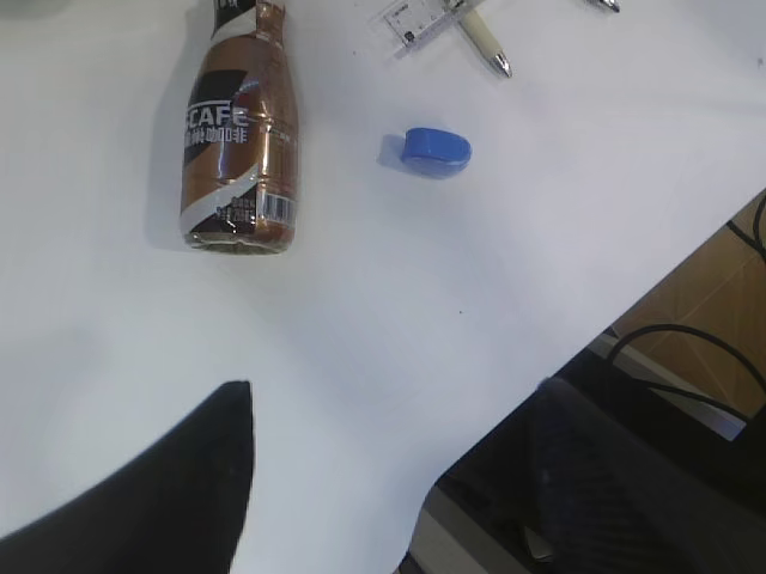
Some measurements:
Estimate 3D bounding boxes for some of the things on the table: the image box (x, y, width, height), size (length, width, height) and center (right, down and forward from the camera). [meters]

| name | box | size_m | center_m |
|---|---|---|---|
| blue bottle cap | [401, 128, 71, 50] | [0.036, 0.021, 0.037] | [0.029, -0.078, 0.349] |

